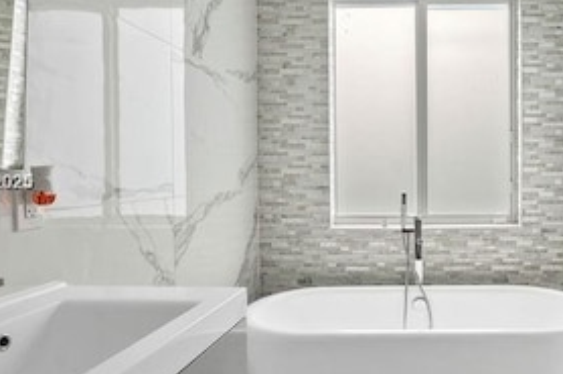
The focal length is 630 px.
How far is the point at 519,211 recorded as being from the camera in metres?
3.22

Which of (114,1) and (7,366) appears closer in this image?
(7,366)

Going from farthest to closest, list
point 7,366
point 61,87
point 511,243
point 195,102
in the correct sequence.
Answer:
point 511,243, point 195,102, point 61,87, point 7,366

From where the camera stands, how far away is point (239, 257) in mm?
3146

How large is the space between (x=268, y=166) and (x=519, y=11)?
1.60 meters

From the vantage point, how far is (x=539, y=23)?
3.15 metres

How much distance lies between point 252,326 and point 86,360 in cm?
108

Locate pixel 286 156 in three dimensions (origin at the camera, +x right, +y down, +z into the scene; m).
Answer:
(0.05, -0.16, 3.46)

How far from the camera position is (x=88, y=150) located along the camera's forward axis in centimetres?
192

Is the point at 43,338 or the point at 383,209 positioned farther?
the point at 383,209

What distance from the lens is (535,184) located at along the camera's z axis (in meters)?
3.17

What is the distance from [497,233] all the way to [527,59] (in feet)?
3.14

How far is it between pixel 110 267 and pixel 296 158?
1.60 metres

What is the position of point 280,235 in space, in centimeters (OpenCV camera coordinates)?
(1, 26, 347)

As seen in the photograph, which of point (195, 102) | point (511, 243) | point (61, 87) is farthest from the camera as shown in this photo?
point (511, 243)

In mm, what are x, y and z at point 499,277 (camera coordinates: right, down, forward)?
(1169, 494, 3210)

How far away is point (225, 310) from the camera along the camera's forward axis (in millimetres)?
1484

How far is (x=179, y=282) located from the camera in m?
2.48

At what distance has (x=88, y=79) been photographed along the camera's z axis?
1921 millimetres

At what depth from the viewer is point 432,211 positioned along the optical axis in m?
3.46

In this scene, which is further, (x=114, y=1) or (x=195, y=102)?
(x=195, y=102)

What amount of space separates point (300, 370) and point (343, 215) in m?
1.28

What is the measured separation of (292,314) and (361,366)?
0.79 metres
